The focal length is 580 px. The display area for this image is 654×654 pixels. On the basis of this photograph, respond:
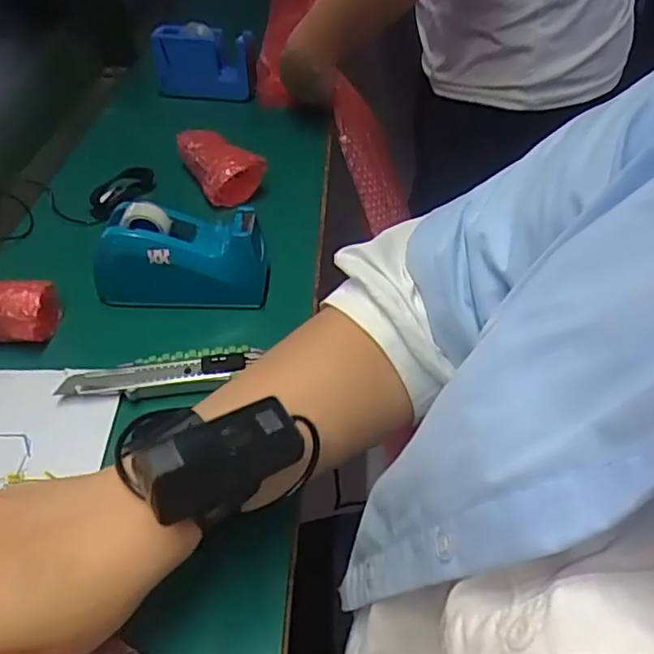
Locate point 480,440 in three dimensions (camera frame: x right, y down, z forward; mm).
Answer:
(58, 42, 217)

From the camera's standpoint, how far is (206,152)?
2.005 feet

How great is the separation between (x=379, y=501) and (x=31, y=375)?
29.1 centimetres

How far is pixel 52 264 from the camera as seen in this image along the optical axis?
2.008 feet

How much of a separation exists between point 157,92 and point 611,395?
79.6 centimetres

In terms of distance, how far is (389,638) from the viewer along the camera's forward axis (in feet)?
0.888

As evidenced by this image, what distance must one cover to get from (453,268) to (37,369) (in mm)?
320

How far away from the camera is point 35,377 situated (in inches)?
17.01

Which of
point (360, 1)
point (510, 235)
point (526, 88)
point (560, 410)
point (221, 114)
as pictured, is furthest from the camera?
point (221, 114)

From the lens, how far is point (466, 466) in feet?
0.722

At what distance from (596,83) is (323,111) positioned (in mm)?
353

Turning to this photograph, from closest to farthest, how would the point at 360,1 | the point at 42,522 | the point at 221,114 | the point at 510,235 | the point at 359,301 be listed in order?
the point at 42,522 < the point at 510,235 < the point at 359,301 < the point at 360,1 < the point at 221,114

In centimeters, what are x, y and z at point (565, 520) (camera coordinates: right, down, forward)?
(7.3, 5.9, 17.7)

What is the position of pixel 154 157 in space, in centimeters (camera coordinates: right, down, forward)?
(-22.8, -22.5, 76.6)

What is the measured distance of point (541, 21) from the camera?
66.1 centimetres

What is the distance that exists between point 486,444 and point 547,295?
60 millimetres

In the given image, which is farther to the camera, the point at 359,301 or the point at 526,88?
the point at 526,88

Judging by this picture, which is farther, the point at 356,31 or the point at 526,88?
the point at 526,88

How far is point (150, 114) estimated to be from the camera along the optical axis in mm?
815

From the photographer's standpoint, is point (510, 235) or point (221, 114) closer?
point (510, 235)

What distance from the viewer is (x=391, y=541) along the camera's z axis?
0.895 ft

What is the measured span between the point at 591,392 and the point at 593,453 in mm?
22

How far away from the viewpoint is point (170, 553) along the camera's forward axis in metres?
0.259
